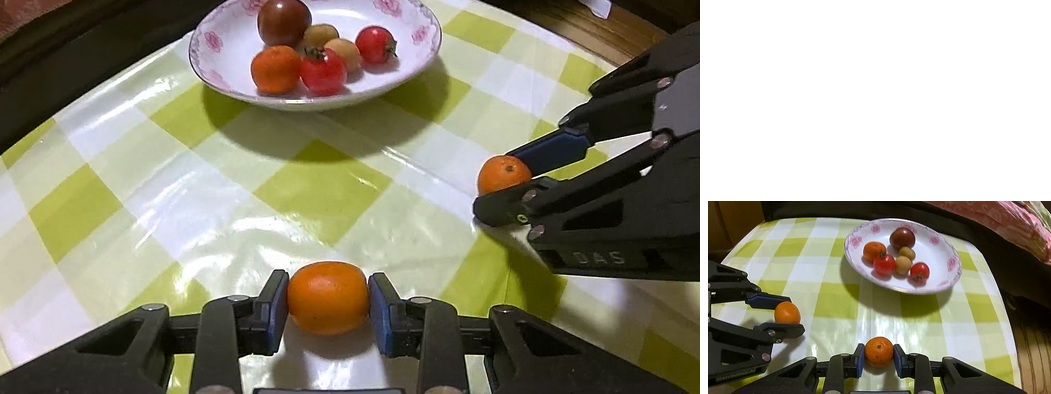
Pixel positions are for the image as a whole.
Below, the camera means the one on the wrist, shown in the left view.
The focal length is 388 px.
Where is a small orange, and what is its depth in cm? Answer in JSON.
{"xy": [329, 298], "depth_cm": 13.4}
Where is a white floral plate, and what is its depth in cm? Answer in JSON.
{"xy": [398, 10], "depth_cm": 29.1}
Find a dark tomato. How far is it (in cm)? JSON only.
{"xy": [283, 20], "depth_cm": 26.4}
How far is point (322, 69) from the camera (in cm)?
23.0
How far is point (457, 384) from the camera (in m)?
0.064
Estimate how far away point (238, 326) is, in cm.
10.0
